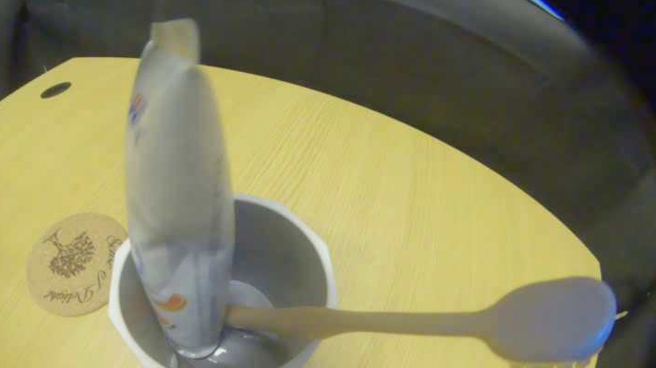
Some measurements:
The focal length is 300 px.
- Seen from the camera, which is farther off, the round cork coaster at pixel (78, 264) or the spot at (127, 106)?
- The spot at (127, 106)
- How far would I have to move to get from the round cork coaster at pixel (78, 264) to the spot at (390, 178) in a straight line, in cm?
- 31.0 cm
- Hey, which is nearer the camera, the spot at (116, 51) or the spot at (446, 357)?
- The spot at (446, 357)
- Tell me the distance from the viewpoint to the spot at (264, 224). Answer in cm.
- 12.9 cm
